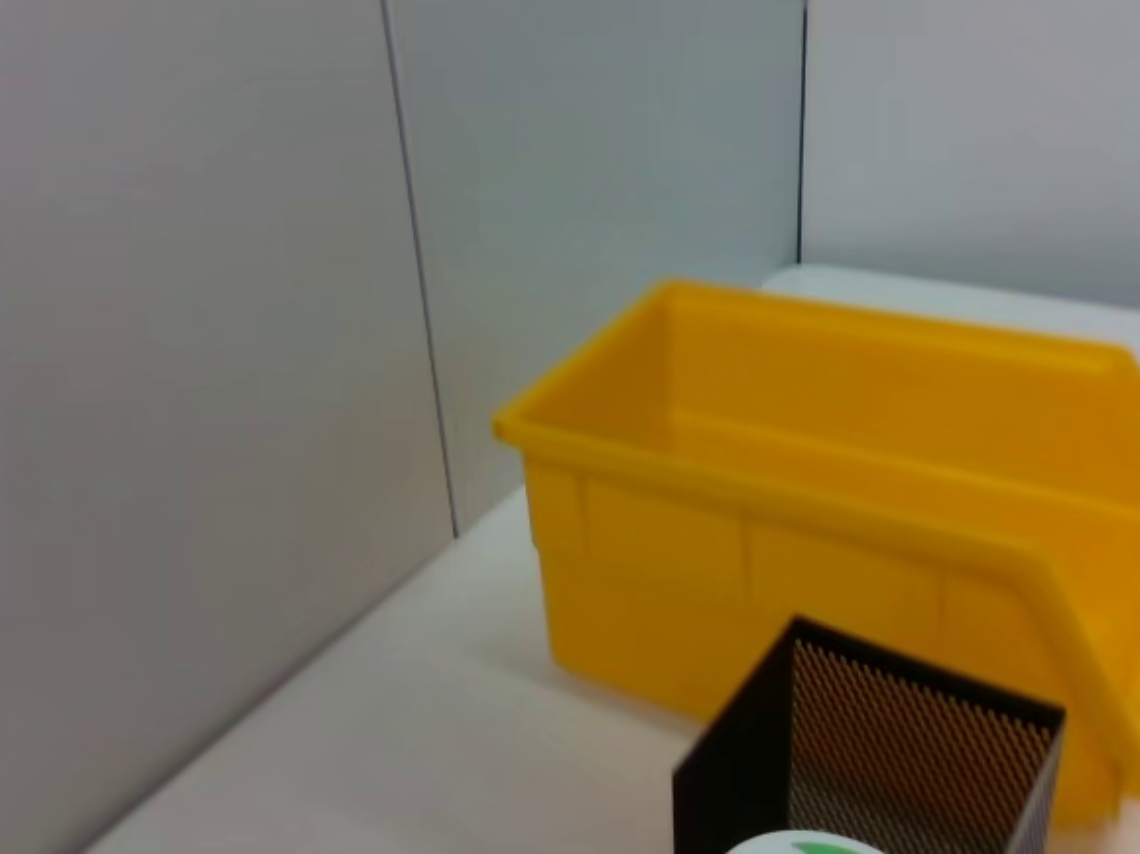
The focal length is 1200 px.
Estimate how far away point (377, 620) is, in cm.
52.6
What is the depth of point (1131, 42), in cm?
73.8
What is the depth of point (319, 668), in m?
0.50
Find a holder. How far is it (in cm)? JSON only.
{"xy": [885, 756], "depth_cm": 33.2}
